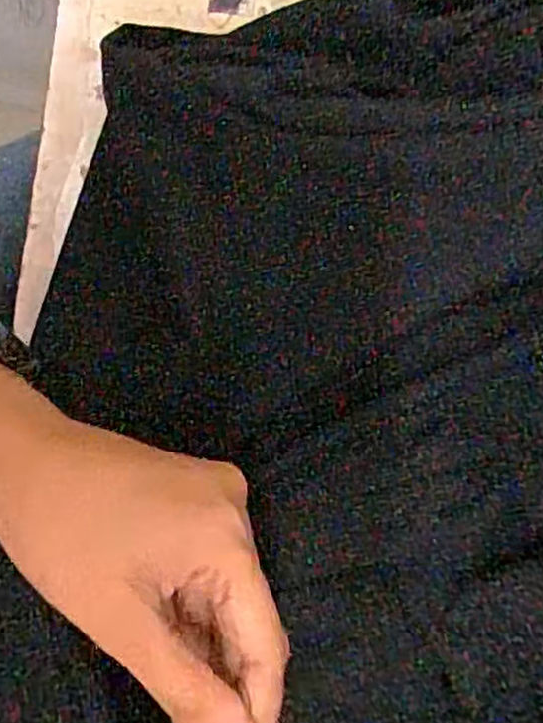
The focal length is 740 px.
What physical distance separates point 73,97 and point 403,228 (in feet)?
0.579

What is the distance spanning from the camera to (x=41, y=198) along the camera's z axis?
33.8 cm

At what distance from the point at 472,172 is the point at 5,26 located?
0.952 ft

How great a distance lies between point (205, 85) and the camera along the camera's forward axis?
311 mm

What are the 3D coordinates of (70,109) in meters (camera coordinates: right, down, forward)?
(-0.102, -0.128, 0.353)

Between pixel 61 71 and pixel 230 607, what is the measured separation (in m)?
0.268

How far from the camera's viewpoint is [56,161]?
1.126ft

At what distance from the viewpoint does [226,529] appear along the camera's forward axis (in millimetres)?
242

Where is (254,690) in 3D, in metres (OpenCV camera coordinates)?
(-0.008, 0.103, 0.252)

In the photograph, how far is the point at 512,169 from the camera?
0.358m

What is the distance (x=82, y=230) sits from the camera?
32.8 centimetres

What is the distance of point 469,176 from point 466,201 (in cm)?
1.3

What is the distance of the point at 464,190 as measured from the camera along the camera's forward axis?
1.171 feet

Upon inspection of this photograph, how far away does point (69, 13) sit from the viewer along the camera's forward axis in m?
0.361

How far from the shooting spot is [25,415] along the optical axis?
0.271 metres

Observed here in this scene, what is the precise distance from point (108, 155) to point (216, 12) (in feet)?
0.388

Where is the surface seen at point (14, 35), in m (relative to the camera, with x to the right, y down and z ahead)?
(-0.161, -0.205, 0.427)
